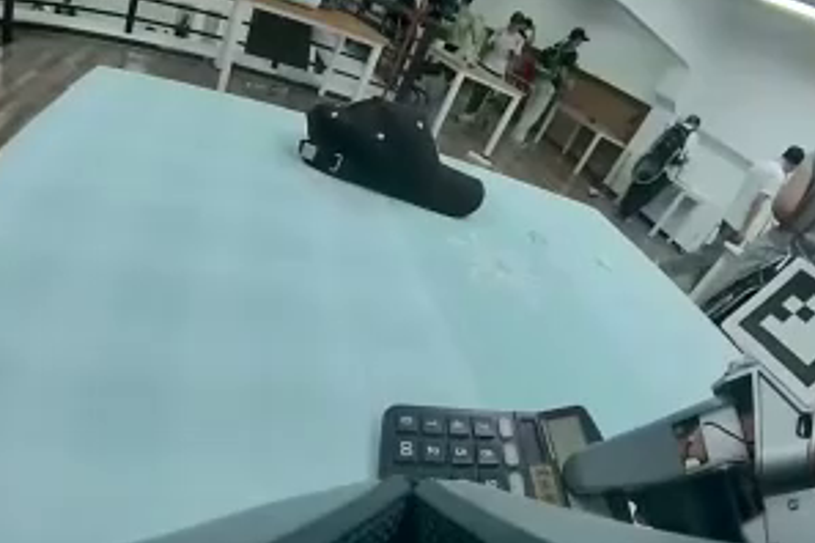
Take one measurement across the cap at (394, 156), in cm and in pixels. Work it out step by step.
Real size: about 13.3 cm
Edge pixels: (382, 192), (414, 104)
Size in the image = sqrt((414 - 382)^2 + (192 - 104)^2) = 94 px
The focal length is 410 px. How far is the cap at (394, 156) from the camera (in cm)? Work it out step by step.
Depth = focal length * real size / size in the image = 410 * 13.3 / 94 = 58.0 cm
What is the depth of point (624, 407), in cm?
41.2
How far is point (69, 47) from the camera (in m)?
2.18
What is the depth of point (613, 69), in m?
5.00
